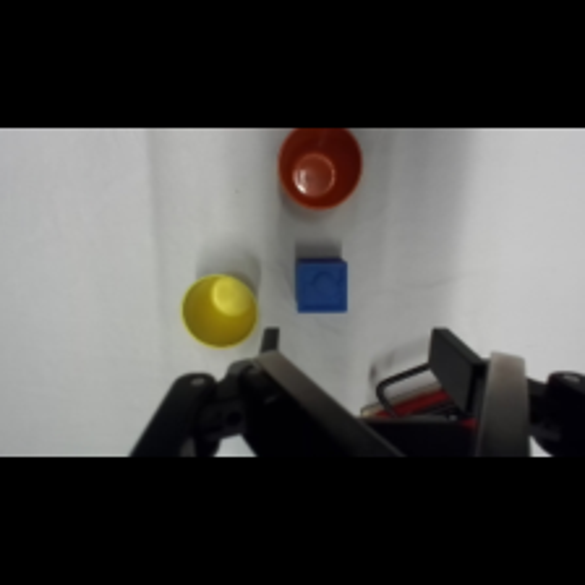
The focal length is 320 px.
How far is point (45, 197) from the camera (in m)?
0.377
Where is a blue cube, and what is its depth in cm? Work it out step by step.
Pixel: (322, 285)
Edges: (321, 259), (321, 312)
Span in the image = 312 − 259 = 53 px
Physical span ≈ 6.0 cm
Depth = focal length × physical span / span in the image = 320 × 6.0 / 53 = 36.2 cm
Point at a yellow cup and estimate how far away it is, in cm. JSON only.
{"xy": [220, 312], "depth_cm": 40.6}
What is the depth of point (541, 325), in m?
0.426
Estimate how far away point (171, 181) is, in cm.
37.6
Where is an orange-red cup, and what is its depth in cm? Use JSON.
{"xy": [319, 168], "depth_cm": 37.1}
